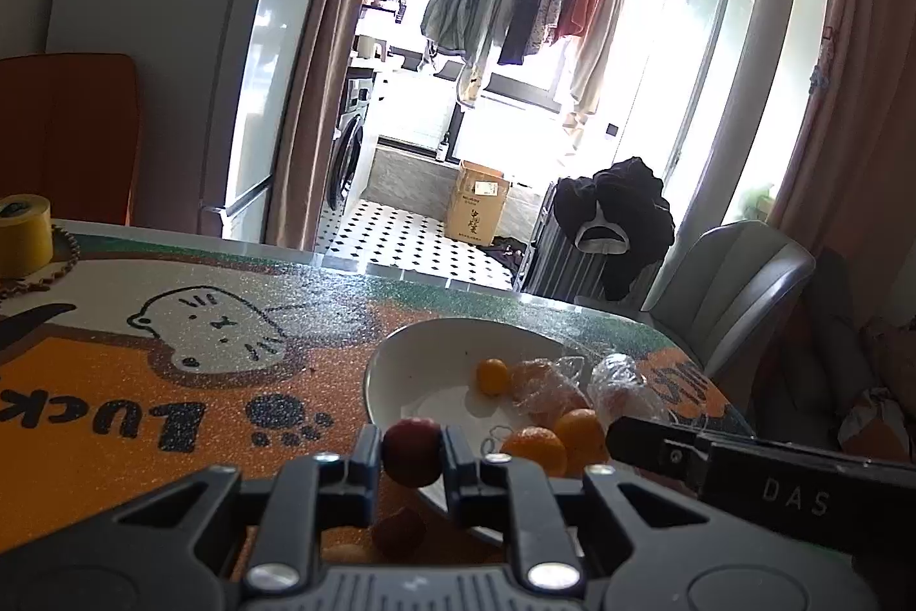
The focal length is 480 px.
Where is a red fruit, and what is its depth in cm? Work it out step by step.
Position in the image: (410, 450)
Edge pixels: (410, 418), (412, 488)
Size in the image = √((412 - 410)² + (488 - 418)²) = 70 px
True size ≈ 2.1 cm
Depth = focal length · true size / size in the image = 480 · 2.1 / 70 = 14.4 cm
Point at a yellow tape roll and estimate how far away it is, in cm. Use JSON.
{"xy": [13, 228], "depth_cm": 28.5}
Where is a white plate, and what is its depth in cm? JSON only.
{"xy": [421, 371], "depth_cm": 31.8}
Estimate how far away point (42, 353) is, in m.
0.250
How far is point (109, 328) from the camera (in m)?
0.292
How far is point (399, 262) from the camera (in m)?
2.296
